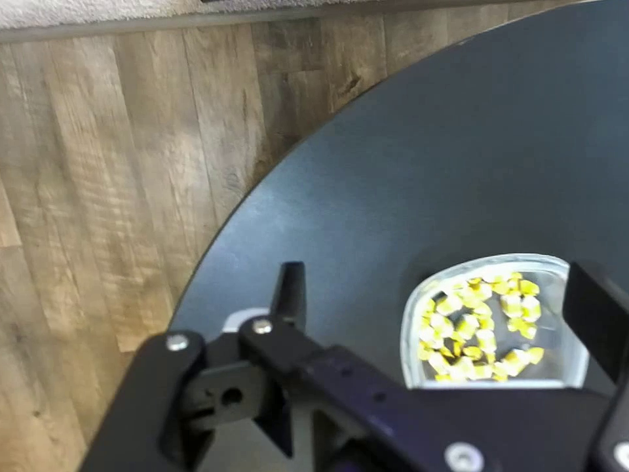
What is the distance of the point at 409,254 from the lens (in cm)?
45.6

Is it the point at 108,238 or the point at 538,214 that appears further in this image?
the point at 108,238

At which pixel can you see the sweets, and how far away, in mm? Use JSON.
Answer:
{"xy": [484, 338], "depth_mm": 482}

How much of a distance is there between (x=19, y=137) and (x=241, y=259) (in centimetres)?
98.5

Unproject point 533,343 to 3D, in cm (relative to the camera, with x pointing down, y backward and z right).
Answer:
(10.7, -46.6, 21.8)

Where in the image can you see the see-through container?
[552,320]

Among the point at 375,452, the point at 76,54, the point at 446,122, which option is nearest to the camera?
the point at 375,452

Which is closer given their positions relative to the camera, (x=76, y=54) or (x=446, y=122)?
(x=446, y=122)

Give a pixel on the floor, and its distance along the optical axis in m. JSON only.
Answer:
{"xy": [90, 197], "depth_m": 1.230}

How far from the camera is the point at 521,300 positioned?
454 millimetres

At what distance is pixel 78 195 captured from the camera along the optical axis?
1.227m

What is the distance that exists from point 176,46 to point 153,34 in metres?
0.054

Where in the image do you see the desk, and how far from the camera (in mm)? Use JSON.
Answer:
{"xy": [449, 183], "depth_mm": 436}

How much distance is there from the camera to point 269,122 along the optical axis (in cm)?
118.7

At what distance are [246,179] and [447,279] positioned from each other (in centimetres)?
87.5

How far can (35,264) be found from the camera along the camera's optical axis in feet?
4.181

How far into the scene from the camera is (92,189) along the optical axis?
48.18 inches

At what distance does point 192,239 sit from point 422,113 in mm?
961

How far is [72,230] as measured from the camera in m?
1.254

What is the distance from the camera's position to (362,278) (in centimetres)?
46.3

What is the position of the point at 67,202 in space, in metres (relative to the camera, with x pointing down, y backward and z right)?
(-0.083, -1.231, -0.607)
